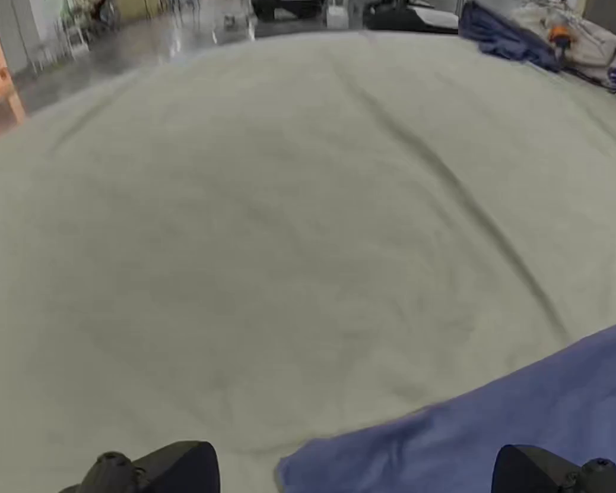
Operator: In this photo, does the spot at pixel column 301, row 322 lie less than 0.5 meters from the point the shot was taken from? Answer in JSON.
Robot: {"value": true}
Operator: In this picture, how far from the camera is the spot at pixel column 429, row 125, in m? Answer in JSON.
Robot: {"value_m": 0.348}
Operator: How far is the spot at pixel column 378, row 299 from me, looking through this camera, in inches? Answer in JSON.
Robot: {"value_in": 7.7}
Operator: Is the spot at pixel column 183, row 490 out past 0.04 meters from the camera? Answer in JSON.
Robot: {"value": true}
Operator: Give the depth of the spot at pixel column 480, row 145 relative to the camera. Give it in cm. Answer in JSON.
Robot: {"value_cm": 31.9}
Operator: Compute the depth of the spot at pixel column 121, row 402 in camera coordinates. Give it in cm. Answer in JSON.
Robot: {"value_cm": 16.0}
